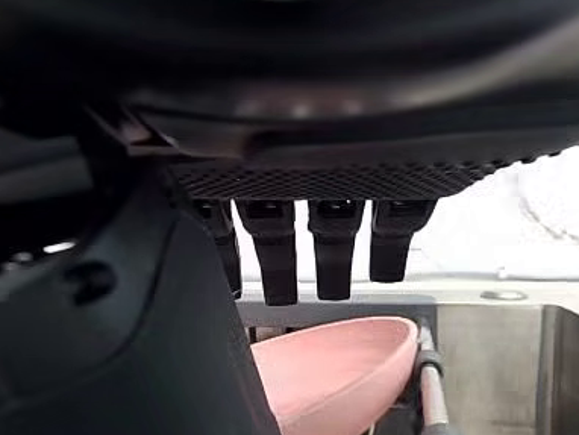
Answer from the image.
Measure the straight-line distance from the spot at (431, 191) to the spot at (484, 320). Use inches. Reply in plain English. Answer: Roughly 9.5 inches.
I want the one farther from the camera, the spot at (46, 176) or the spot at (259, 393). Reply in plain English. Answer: Farther: the spot at (259, 393)
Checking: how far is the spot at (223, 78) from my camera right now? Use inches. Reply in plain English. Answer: 2.1 inches or so.
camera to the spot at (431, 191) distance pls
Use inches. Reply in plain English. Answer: Depth: 3.5 inches.
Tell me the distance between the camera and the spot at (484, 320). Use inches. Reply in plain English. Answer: I'd estimate 11.6 inches.
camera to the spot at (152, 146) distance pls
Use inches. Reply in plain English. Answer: The spot at (152, 146) sits about 2.5 inches away.
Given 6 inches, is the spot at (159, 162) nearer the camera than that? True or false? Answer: True
